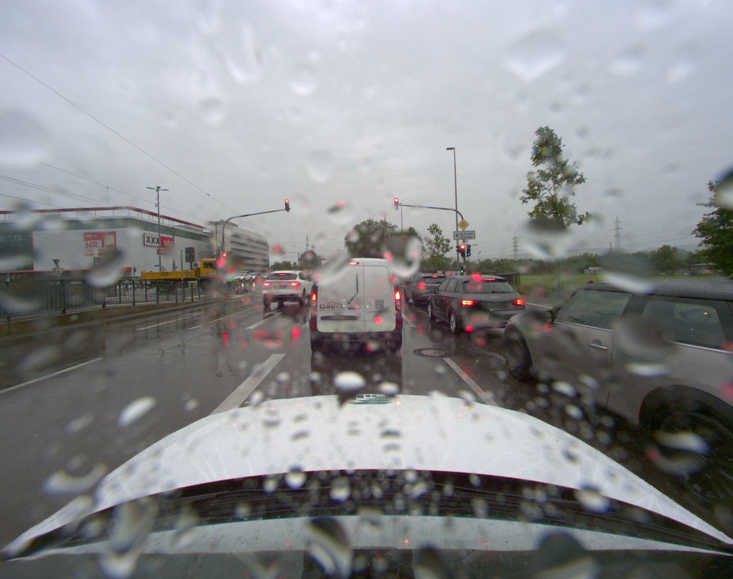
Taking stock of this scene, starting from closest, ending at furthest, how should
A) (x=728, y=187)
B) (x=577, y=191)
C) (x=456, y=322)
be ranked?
(x=456, y=322) → (x=577, y=191) → (x=728, y=187)

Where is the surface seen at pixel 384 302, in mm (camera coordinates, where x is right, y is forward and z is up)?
(323, 5961, -231)

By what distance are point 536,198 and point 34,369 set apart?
67.2ft

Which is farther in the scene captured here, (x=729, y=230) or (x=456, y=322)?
(x=729, y=230)

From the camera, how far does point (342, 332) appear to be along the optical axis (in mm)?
5887

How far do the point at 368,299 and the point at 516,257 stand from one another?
19245mm

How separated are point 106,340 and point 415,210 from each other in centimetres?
1897

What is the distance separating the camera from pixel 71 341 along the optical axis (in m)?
9.13

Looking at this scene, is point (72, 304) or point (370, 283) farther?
point (72, 304)

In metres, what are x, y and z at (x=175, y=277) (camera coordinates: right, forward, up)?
(-17.65, 29.84, 1.14)

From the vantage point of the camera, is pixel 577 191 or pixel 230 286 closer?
pixel 577 191

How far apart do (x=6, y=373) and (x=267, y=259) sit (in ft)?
27.6

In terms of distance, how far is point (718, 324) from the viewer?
2.26m

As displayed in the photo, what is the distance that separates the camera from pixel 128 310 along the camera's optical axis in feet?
37.7

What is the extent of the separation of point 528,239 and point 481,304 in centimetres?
1686

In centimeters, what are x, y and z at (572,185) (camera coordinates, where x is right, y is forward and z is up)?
(1008, 1590, 502)

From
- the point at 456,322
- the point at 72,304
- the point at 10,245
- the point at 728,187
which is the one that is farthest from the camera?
the point at 728,187

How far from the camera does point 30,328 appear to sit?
807cm

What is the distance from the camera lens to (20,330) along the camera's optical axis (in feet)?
25.8

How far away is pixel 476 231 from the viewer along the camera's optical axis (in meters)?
22.9

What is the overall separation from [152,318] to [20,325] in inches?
160

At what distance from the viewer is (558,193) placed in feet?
54.6

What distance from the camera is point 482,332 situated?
753 centimetres
